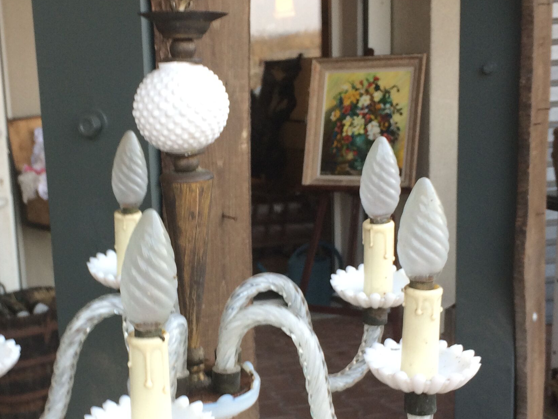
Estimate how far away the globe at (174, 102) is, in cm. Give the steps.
Edges: (132, 108), (229, 108)
True size ≈ 7.4 cm
Size in the image = 229 - 132 = 97 px
Focal length ≈ 920 px
Distance from the camera = focal length × true size / size in the image = 920 × 7.4 / 97 = 70.2 cm
